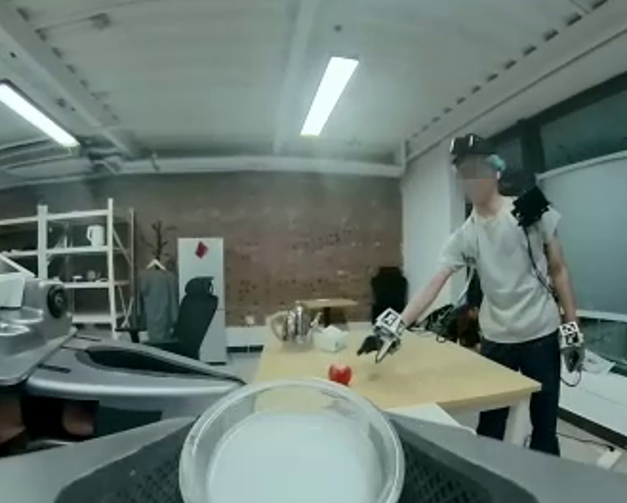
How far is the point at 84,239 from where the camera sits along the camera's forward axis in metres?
3.196

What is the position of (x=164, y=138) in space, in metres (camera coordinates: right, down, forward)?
(-1.886, -1.494, 3.344)

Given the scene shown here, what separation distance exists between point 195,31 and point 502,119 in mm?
2770

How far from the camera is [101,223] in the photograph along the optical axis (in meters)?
3.252

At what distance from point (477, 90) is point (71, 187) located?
511.1 cm

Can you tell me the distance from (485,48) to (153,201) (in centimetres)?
398.6

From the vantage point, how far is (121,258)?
131.21 inches

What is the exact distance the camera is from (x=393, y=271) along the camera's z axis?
4.061m

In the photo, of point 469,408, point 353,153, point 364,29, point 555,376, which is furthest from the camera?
point 353,153

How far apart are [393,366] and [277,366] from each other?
18.31 inches

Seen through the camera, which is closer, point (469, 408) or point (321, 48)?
point (469, 408)

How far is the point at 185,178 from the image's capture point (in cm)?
364.0

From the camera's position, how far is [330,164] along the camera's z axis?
3711 mm

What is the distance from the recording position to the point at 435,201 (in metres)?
3.436

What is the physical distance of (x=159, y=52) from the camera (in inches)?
73.31

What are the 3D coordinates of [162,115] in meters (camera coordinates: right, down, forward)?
(-1.626, -1.531, 2.805)

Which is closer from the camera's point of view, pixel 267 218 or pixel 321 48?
pixel 321 48

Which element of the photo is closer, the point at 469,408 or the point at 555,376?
the point at 469,408

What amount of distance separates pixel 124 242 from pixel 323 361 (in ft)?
11.179

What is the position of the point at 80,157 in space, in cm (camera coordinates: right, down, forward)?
(-282.6, -122.7, 286.8)

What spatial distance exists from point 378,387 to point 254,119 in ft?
10.244

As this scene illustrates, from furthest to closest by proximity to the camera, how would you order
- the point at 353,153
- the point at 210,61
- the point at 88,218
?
the point at 353,153 → the point at 88,218 → the point at 210,61

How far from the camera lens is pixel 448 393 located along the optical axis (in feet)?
2.616
